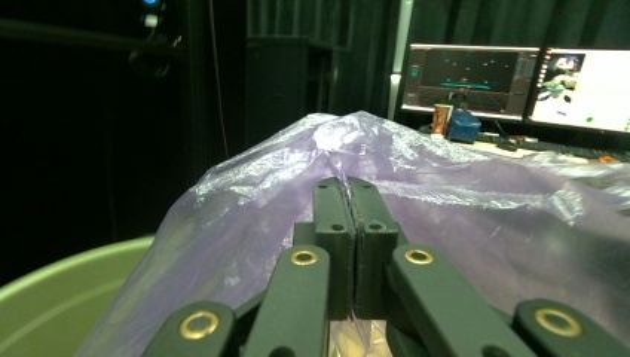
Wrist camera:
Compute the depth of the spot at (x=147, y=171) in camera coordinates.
Approximately 1481mm
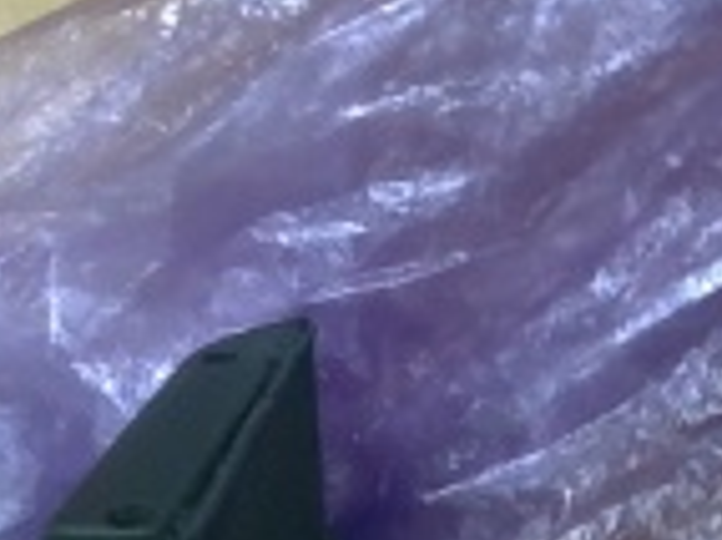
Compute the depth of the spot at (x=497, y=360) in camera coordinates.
Approximately 97mm
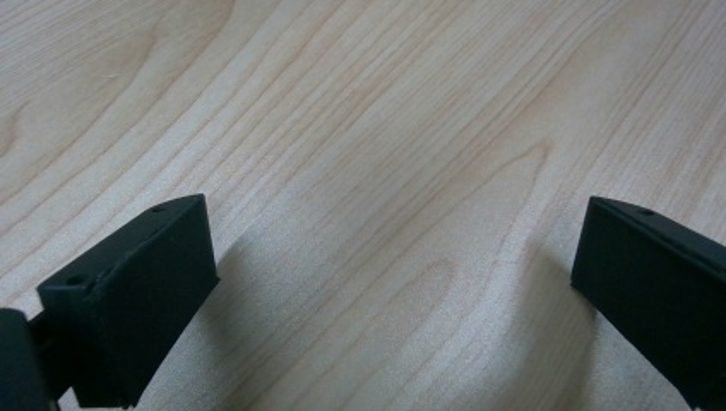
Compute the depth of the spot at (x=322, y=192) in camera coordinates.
Approximately 106mm
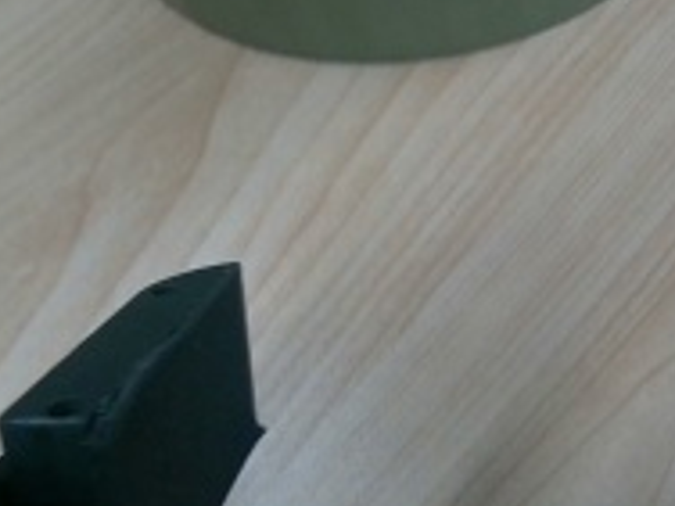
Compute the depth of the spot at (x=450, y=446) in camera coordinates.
Approximately 136mm
